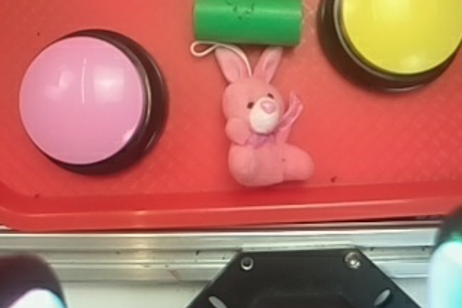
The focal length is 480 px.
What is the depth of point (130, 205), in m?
0.28
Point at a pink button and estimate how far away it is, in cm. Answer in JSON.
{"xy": [84, 100], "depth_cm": 26.1}
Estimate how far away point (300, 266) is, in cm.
26.7
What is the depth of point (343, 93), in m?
0.29
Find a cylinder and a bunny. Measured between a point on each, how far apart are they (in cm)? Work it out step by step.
Cylinder: pixel (249, 19), depth ~ 27.1 cm
Bunny: pixel (260, 122), depth ~ 26.6 cm
Gap in the image plane ~ 5.9 cm
Depth gap = 27.1 - 26.6 = 0.5 cm
Total distance = sqrt(gap in the image plane**2 + depth gap**2) = sqrt(5.9**2 + 0.5**2) = 5.9 cm
